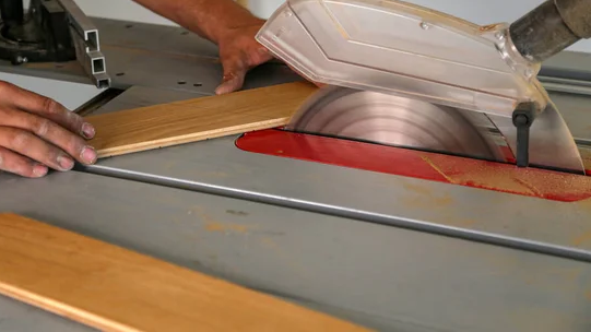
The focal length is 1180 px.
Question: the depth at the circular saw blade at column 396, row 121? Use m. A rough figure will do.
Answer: 1.35 m.

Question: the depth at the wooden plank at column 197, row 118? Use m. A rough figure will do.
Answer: 1.42 m.

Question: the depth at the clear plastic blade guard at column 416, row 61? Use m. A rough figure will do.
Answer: 1.29 m.

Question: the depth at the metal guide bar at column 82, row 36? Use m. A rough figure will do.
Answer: 1.57 m.

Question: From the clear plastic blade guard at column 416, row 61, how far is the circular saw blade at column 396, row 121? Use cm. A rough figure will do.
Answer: 9 cm.

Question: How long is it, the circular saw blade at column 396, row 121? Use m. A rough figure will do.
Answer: 0.23 m.

